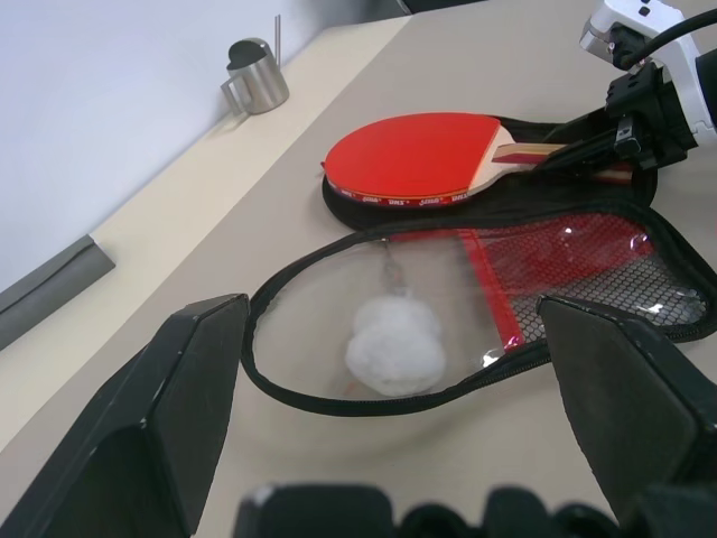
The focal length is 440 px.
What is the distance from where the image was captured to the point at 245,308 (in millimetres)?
103

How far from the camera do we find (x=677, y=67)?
235mm

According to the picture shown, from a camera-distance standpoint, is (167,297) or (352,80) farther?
(352,80)

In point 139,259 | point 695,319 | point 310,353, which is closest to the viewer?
point 695,319

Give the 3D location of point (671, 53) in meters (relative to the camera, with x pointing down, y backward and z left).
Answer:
(-0.117, -0.233, -0.168)

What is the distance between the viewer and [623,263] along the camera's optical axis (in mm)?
261

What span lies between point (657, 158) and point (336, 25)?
77.6cm

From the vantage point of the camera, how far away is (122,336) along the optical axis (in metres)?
0.386

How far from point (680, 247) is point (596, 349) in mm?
223

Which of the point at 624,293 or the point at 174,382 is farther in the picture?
the point at 624,293

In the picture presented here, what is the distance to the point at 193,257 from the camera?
43.8cm

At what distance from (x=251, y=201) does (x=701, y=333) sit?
15.79 inches

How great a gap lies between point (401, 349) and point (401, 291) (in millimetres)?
74

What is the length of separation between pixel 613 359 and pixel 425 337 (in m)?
0.172

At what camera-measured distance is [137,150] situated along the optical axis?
604mm

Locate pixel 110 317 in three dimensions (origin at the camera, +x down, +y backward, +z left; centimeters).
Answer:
(4.3, -41.5, 23.3)

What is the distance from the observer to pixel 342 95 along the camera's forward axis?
61.0cm

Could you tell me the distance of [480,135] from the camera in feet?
1.248

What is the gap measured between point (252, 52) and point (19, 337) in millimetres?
465

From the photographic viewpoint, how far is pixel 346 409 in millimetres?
204

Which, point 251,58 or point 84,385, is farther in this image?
point 251,58

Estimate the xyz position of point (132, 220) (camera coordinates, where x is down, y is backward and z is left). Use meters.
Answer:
(-0.065, -0.551, 0.282)

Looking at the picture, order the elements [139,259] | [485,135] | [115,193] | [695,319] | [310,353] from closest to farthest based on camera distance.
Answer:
[695,319], [310,353], [485,135], [139,259], [115,193]
